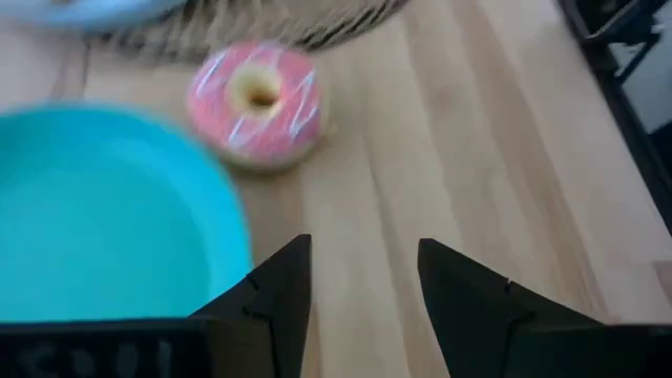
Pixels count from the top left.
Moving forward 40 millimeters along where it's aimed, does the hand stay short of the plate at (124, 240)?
Yes.
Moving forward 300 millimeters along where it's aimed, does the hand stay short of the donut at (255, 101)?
No.
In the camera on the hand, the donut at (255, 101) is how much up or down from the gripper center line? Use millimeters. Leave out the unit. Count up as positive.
38
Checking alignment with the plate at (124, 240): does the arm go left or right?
left
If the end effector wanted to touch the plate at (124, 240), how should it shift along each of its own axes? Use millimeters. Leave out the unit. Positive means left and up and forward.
(131, -34, 73)
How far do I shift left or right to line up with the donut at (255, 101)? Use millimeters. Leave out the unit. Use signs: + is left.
62
